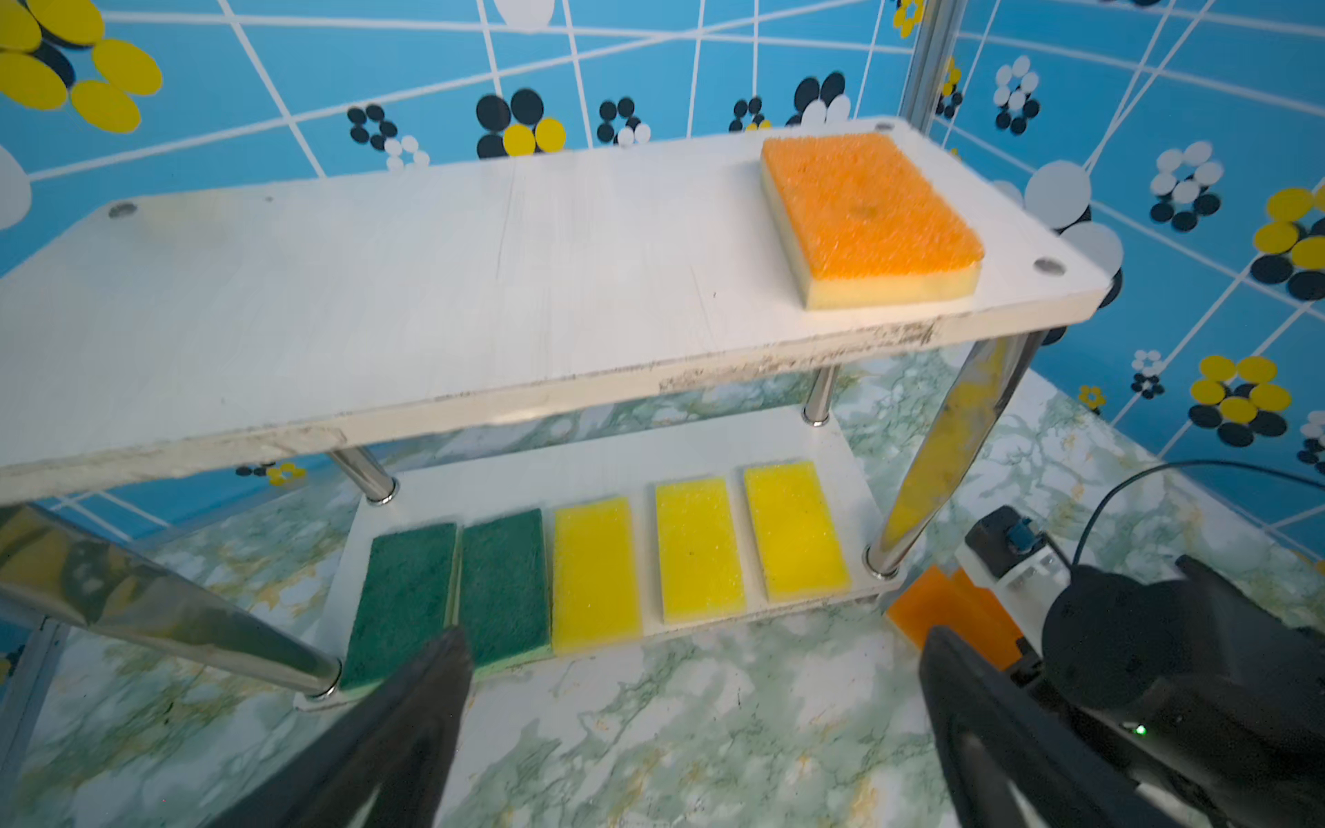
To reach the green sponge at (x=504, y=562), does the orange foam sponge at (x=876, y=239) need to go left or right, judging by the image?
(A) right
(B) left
(B) left
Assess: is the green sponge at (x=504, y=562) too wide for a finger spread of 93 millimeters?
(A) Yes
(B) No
(B) No
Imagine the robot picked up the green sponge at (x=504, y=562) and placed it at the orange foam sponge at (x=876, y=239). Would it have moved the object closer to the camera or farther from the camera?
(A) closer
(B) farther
(A) closer
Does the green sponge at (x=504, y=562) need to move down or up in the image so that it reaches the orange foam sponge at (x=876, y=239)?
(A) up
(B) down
(A) up
